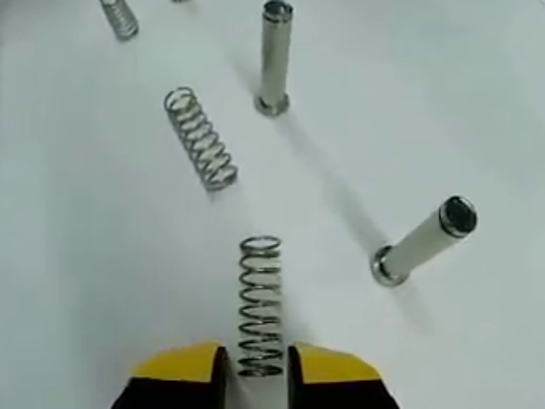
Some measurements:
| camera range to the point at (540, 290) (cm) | 13.6 |
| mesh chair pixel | Not in the image |
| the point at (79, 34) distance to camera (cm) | 19.2 |
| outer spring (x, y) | (261, 298) |
